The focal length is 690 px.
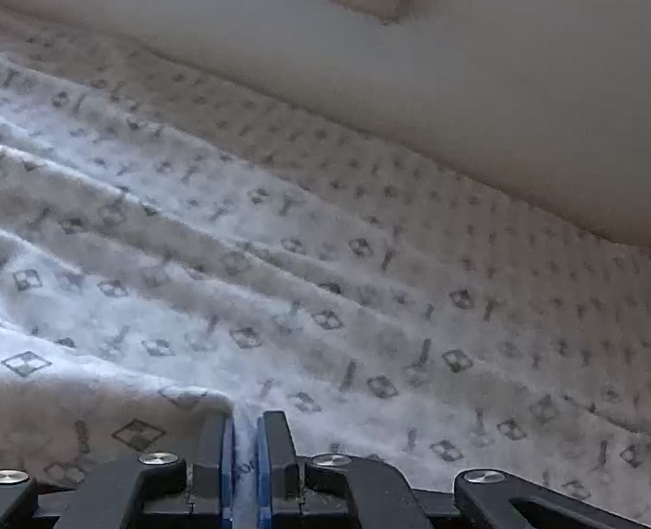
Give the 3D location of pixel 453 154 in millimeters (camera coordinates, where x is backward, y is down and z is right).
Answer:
(-438, -70, 83)

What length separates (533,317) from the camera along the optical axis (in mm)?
321

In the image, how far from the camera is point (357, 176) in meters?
0.39

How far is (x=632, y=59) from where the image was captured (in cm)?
38.8

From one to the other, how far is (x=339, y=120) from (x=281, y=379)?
24.6 centimetres

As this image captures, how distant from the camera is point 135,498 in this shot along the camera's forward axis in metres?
0.08

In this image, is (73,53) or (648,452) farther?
(73,53)

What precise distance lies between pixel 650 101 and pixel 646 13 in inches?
2.18

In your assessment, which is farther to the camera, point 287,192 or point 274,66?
point 274,66

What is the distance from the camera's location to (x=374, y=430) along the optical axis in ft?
0.74

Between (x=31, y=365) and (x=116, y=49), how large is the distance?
12.73 inches

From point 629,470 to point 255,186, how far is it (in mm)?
207

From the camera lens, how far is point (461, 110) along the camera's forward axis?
16.70 inches

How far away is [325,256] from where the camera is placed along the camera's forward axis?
30.5 centimetres

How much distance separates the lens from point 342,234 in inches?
12.51

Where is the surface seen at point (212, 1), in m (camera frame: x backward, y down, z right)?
(-0.415, -0.167, -0.069)

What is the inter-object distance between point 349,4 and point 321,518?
0.34 metres

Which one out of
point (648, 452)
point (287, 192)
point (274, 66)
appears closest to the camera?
point (648, 452)

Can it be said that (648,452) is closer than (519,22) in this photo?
Yes

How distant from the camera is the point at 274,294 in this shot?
262 mm

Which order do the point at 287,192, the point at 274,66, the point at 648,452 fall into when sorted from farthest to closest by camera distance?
the point at 274,66 → the point at 287,192 → the point at 648,452

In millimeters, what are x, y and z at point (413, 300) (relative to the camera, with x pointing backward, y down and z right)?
(-298, 15, 38)

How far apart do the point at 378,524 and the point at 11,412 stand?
117 millimetres
